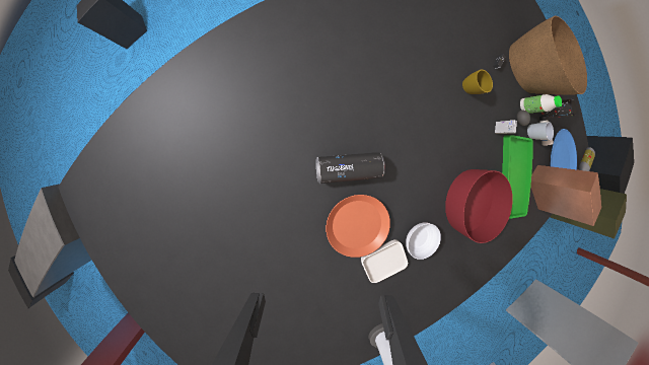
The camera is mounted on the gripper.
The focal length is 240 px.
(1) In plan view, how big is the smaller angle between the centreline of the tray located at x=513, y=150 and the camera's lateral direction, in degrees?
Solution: 90
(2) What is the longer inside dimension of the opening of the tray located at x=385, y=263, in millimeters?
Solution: 99
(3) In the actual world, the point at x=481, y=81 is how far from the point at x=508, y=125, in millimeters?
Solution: 134
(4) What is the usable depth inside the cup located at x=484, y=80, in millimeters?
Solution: 64
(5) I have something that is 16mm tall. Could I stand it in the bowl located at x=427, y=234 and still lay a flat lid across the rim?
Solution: yep
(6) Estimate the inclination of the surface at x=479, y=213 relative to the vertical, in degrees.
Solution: 90
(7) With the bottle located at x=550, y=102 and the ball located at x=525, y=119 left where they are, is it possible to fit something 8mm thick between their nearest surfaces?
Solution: yep
